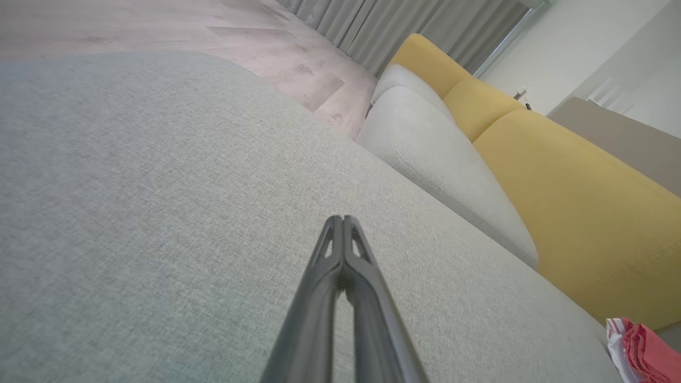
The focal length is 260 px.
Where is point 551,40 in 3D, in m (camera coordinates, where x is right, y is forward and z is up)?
(1.725, 2.029, 1.329)

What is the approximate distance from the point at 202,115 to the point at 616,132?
5.483ft

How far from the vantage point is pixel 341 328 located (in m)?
0.161

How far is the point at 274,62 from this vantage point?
5.085ft

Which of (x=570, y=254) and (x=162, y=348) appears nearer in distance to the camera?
(x=162, y=348)

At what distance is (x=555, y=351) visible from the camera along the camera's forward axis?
277mm

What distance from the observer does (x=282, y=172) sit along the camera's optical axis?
230 millimetres

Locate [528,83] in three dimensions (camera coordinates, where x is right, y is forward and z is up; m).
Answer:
(1.466, 1.977, 0.933)

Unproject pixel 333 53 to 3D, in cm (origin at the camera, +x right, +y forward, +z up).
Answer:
(-7.2, 280.7, 162.5)

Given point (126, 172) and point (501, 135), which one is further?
point (501, 135)

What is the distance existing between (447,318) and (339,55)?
3.250m

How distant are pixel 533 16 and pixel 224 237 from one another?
12.486 ft

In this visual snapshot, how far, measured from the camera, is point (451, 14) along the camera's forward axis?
9.532 feet

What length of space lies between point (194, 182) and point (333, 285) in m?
0.144

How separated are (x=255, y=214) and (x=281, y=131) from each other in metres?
0.132

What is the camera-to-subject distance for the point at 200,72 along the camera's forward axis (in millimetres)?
293

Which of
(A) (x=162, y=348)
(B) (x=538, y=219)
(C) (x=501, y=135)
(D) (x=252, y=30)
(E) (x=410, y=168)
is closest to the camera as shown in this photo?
(A) (x=162, y=348)

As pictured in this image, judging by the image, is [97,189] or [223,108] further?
[223,108]

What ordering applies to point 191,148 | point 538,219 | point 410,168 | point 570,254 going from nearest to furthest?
point 191,148 → point 410,168 → point 570,254 → point 538,219

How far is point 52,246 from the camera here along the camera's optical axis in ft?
0.360

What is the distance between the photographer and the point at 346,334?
16.0cm

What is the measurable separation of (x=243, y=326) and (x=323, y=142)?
0.781 feet

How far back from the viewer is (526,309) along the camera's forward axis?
305 mm
